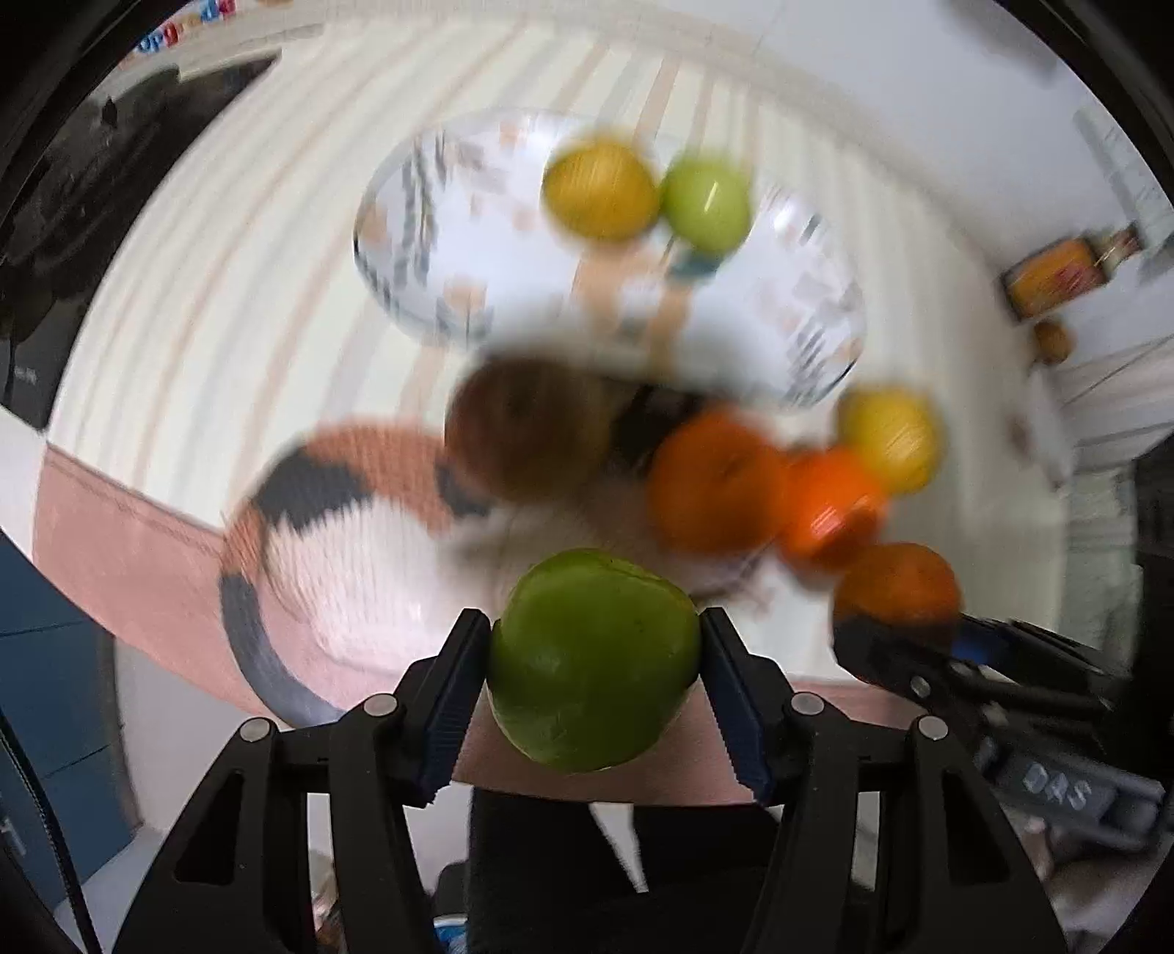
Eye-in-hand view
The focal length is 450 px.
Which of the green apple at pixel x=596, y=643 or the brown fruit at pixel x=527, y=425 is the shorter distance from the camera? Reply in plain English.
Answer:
Comparing the green apple at pixel x=596, y=643 and the brown fruit at pixel x=527, y=425, the smaller distance from the camera belongs to the green apple.
